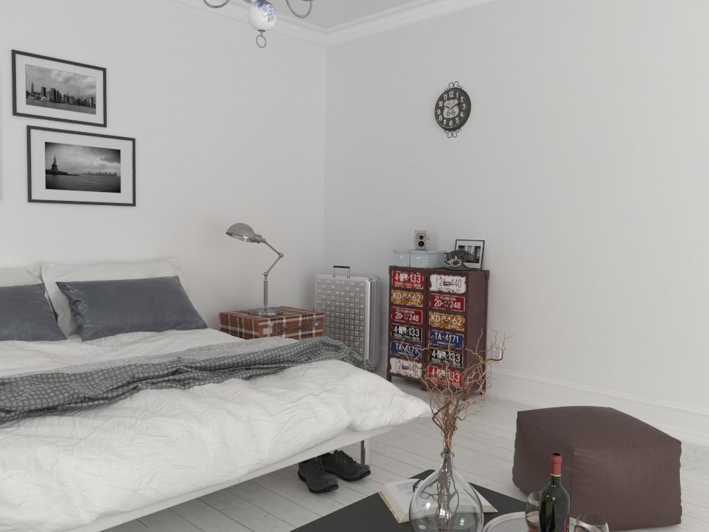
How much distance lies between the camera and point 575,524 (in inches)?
69.0

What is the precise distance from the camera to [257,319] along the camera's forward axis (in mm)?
4455

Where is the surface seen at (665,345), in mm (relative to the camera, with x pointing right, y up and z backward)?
(1888, -482, -3733)

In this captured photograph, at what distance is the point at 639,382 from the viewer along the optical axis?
3842 millimetres

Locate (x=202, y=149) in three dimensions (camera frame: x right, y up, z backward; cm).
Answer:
(-119, 91, -483)

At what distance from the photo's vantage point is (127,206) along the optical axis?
4401 millimetres

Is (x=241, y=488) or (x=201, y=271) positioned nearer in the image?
(x=241, y=488)

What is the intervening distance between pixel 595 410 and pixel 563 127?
2.10 metres

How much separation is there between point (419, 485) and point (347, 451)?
167cm

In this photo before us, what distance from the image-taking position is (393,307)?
486cm

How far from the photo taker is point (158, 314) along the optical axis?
3.88 meters

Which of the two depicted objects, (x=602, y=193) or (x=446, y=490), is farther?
(x=602, y=193)

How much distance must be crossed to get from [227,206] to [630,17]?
3184 millimetres

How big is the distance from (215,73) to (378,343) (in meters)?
2.58

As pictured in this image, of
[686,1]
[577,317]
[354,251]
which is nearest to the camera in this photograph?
[686,1]

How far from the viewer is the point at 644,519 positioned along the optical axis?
2499 millimetres

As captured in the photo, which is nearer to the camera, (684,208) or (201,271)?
(684,208)

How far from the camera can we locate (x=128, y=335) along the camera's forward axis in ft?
12.2

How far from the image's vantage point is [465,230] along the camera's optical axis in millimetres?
4701

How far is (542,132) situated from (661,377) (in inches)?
69.6

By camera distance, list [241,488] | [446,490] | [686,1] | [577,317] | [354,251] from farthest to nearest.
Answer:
1. [354,251]
2. [577,317]
3. [686,1]
4. [241,488]
5. [446,490]

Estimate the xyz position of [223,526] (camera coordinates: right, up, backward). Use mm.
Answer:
(-538, -1069, -2517)

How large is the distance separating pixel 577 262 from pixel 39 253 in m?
3.54
